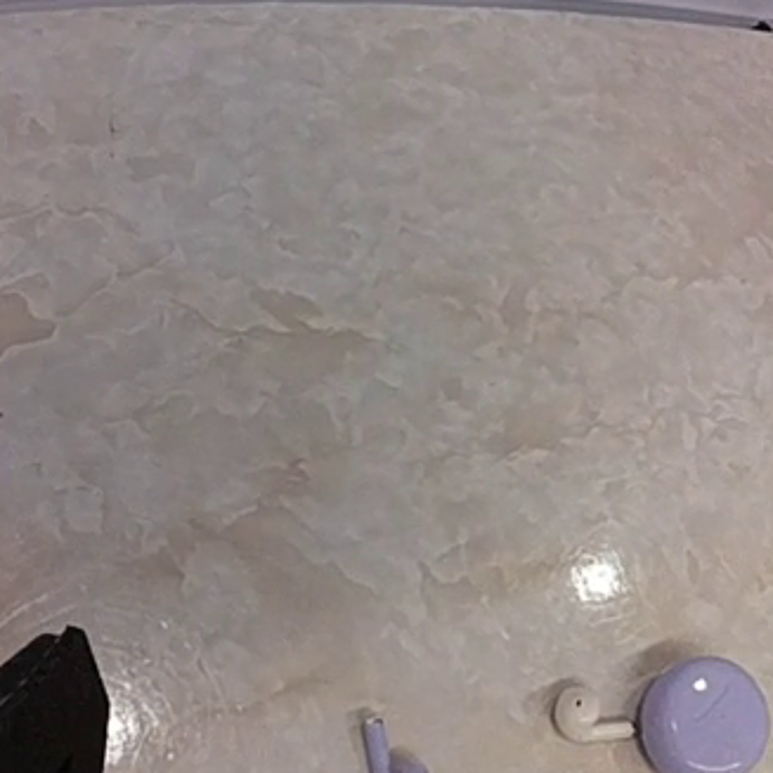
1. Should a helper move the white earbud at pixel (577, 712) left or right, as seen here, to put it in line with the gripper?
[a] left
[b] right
a
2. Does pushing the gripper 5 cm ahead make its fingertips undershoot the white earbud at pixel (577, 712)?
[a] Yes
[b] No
a
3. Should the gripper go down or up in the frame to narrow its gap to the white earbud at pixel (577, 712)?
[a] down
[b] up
a
